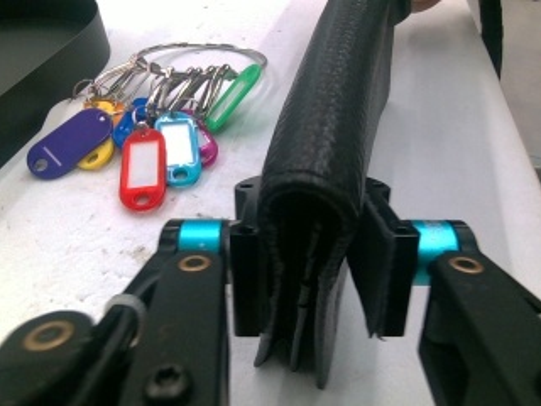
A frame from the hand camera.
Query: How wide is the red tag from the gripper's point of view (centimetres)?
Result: 2.0 cm
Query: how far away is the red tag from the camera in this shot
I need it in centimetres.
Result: 17.3 cm
